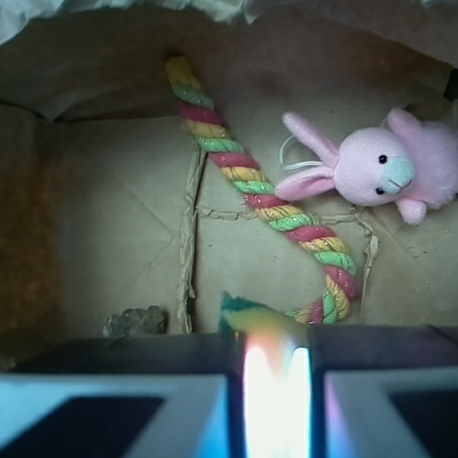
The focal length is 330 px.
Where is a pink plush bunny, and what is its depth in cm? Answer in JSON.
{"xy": [411, 163], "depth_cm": 15.6}
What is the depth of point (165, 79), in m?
0.18
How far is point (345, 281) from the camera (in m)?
0.18
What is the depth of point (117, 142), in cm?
21.6
